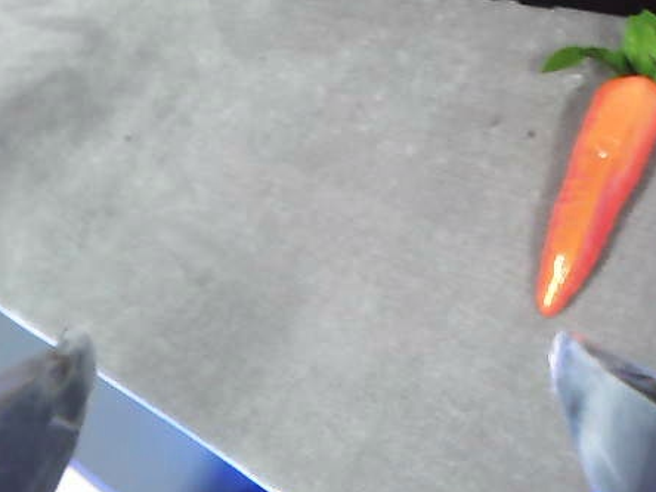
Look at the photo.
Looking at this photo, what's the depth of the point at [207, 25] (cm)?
Somewhere near 55.1 centimeters.
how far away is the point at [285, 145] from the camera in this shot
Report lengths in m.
Maybe 0.465 meters.
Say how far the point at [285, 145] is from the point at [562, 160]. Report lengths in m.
Just about 0.183 meters.
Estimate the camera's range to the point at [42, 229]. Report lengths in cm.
Maybe 50.0 centimeters.
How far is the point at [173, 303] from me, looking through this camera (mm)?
Roughly 434 millimeters.
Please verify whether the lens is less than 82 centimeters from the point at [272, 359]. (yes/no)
Yes.
